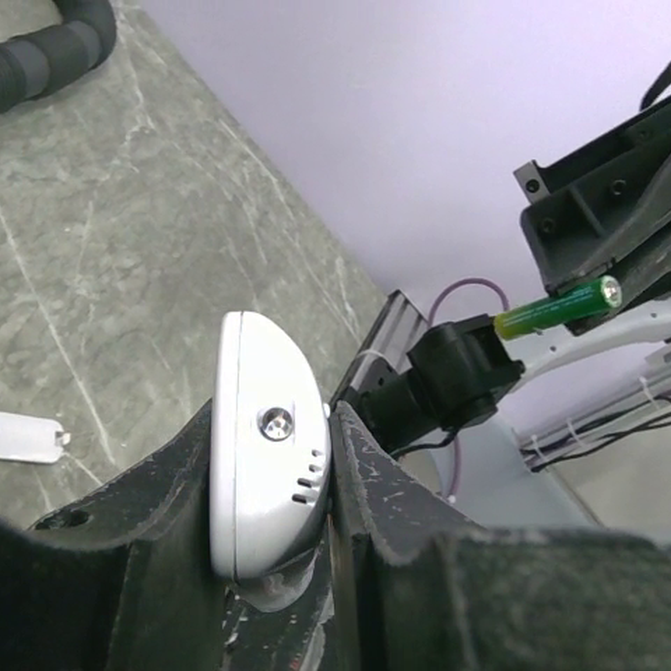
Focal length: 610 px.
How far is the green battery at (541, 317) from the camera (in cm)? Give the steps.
True size: about 4.1 cm
Edge pixels: (498, 333), (619, 289)
Apparent size = sqrt((619 - 498)^2 + (333 - 289)^2) = 129 px
Depth = focal length * true size / apparent size = 610 * 4.1 / 129 = 19.4 cm
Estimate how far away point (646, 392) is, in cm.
76.7
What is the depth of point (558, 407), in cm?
83.7
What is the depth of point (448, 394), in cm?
51.1
